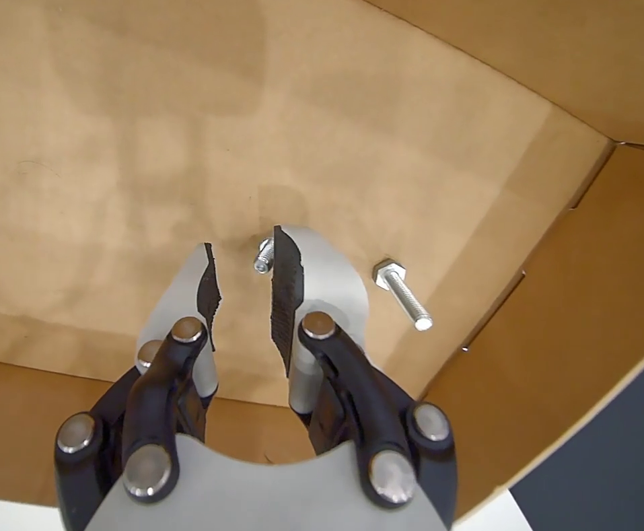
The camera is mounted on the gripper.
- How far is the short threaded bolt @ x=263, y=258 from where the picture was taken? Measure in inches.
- about 5.4 inches
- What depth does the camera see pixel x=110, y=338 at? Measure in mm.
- about 151 millimeters
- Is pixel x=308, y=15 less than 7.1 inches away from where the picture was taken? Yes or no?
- yes
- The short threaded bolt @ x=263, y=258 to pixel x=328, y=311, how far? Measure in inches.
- about 2.0 inches
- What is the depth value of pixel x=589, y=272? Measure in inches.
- about 6.1 inches
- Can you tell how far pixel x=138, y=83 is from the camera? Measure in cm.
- about 10.2 centimeters
